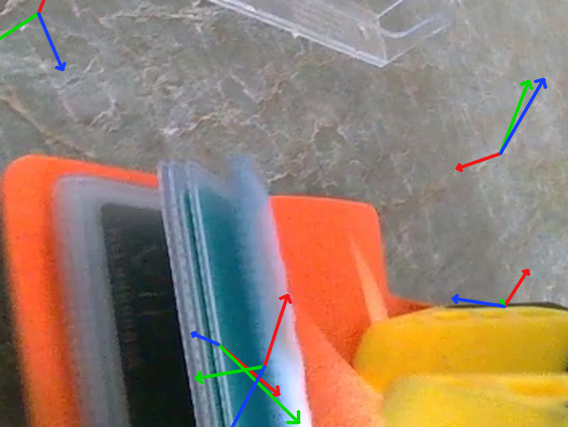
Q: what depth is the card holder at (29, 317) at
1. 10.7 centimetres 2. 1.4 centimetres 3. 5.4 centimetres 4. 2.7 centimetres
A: 1.
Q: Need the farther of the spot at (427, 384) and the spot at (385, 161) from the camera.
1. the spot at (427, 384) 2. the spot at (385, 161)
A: 2.
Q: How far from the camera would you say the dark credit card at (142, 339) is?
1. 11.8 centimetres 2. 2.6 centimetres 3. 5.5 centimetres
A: 1.
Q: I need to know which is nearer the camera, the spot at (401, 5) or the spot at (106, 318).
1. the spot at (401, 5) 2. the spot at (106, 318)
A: 2.
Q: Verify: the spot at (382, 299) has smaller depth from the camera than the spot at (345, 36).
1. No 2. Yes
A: 2.
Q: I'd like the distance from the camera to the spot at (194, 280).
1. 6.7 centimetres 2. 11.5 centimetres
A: 2.
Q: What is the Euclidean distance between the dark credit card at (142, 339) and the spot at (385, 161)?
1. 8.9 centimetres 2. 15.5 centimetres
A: 2.
